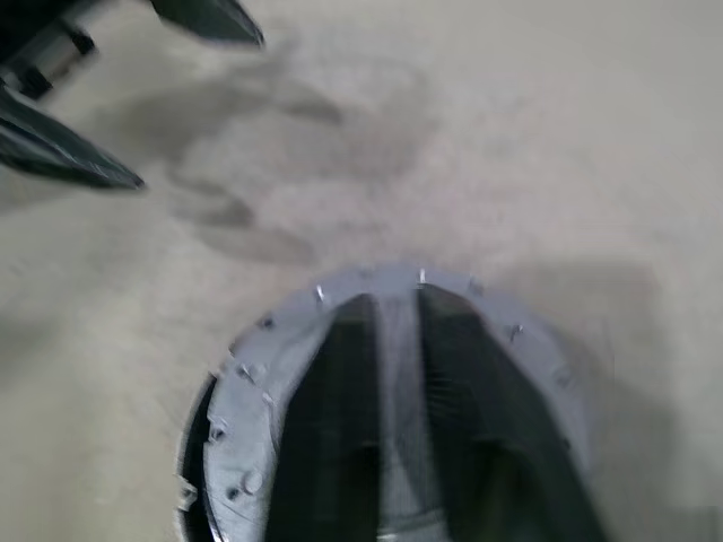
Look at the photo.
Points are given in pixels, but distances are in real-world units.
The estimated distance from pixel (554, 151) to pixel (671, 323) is 0.097 meters.
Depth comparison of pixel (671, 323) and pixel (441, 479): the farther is pixel (671, 323).
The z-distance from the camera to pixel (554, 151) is 0.211 meters.
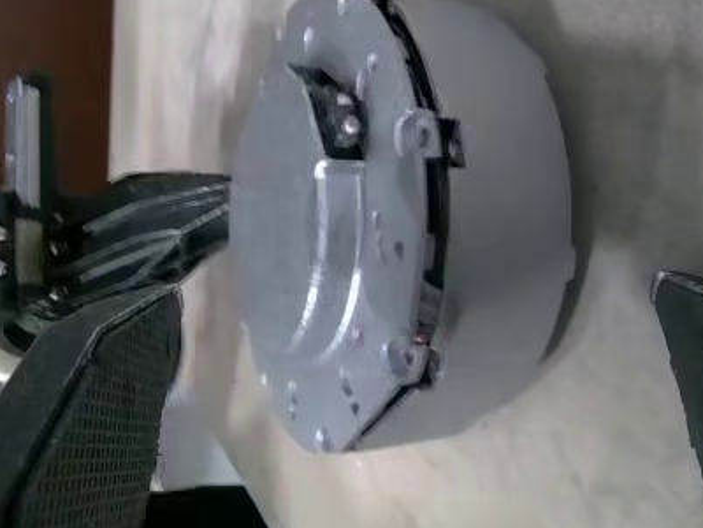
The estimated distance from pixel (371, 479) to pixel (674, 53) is 0.137 meters.
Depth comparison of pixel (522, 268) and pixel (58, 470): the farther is pixel (522, 268).
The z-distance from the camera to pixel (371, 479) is 0.194 meters.
